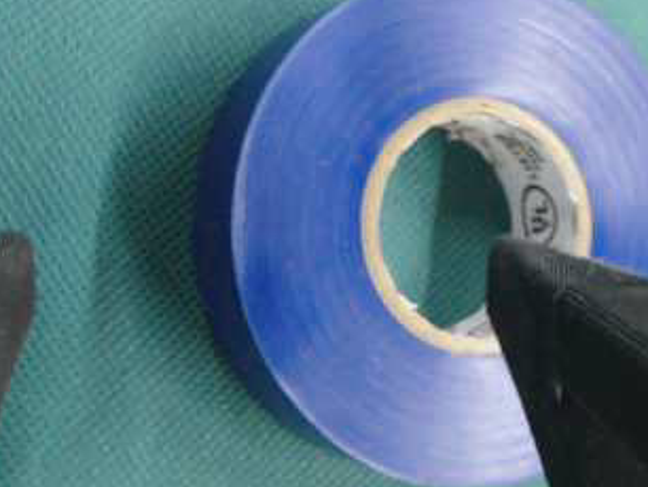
the depth at pixel [123, 325]? Answer: 0.190 m or so.
is pixel [219, 314] closer than 0.08 m to the camera Answer: no
If you measured straight from pixel [322, 441] to the blue roll at pixel [450, 250] with a ruler, what would you get? Answer: About 0.040 m apart.
